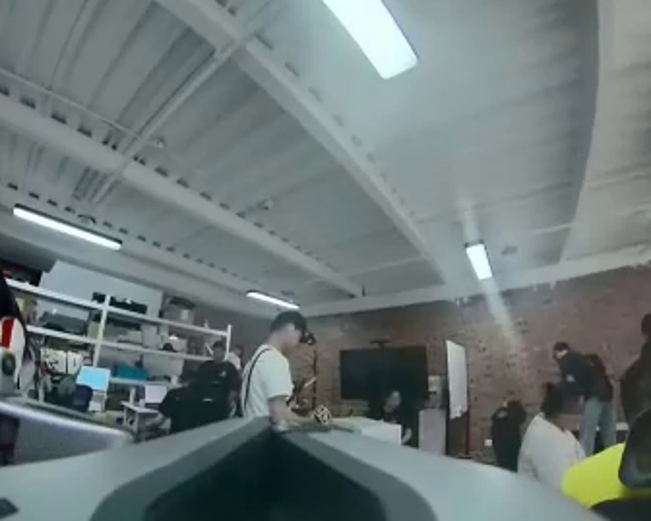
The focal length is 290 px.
Could you estimate how far the surface at <520, 374> is from the camera? Roughly is fine.
I'd say 3.5 m.
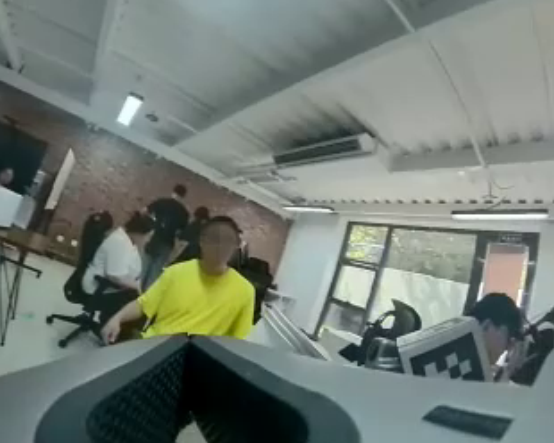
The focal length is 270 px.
Could you estimate how far the surface at <213, 152> is from the camera? Roughly is fine.
I'd say 4.7 m.
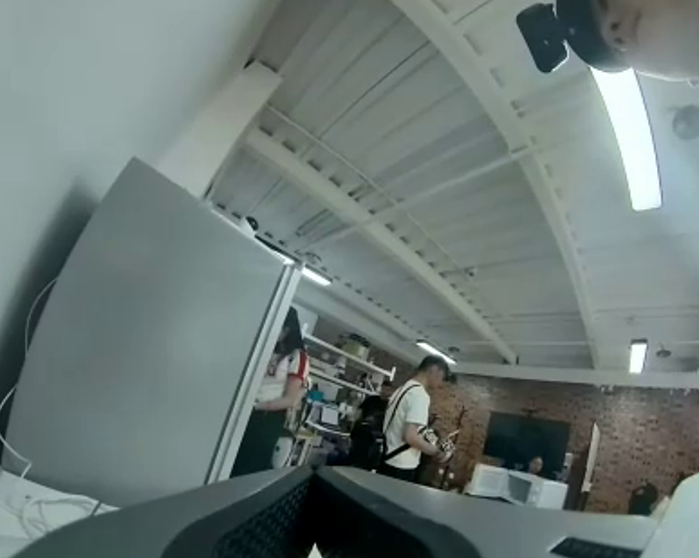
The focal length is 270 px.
Could you estimate how far the surface at <439, 320> is from the camera? Roughly is fine.
I'd say 4.4 m.
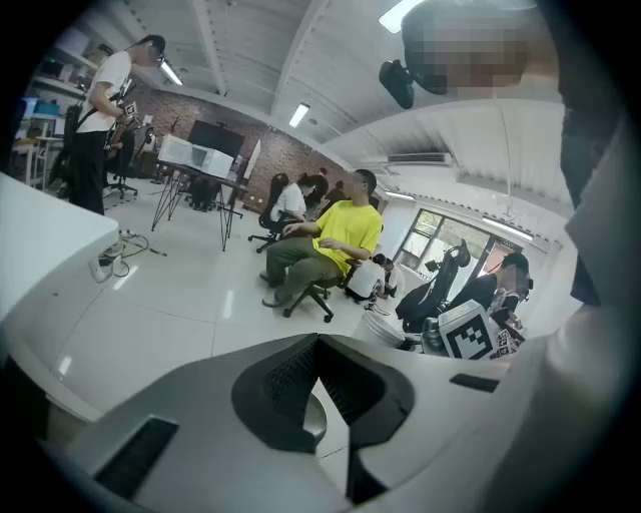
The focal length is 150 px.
Could you estimate how far the surface at <345, 169> is from the camera? Roughly is fine.
I'd say 4.5 m.
